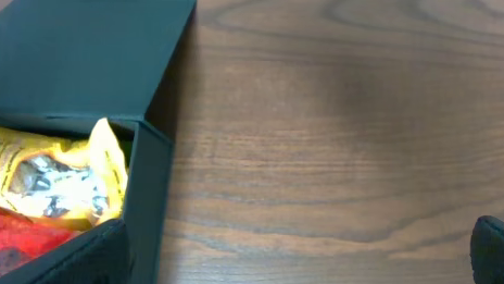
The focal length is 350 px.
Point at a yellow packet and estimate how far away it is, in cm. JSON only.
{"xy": [58, 177], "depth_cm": 28.1}
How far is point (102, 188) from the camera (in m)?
0.28
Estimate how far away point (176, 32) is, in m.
0.35
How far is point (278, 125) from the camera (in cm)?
35.8
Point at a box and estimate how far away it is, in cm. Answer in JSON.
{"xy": [58, 68], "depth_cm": 30.9}
